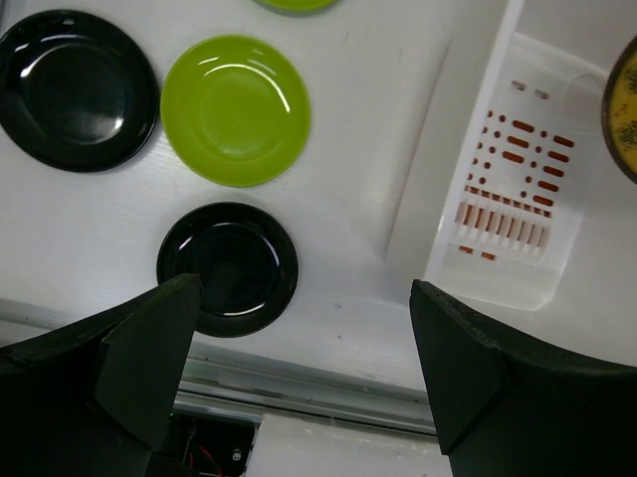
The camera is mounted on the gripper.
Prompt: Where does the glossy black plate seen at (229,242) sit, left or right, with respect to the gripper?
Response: With the gripper as reference, the glossy black plate seen at (229,242) sits to the left.

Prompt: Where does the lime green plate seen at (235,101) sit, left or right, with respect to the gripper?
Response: With the gripper as reference, the lime green plate seen at (235,101) sits to the left.

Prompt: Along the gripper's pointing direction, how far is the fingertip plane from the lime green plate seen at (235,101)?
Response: Depth-wise, along the approach, the lime green plate seen at (235,101) lies in front of the fingers by 29.2 cm.

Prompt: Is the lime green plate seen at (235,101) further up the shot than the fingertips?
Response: Yes.

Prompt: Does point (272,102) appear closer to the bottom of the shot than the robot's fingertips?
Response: No.

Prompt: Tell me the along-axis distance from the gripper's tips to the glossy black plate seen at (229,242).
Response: The along-axis distance from the fingertips to the glossy black plate seen at (229,242) works out to 19.0 cm.

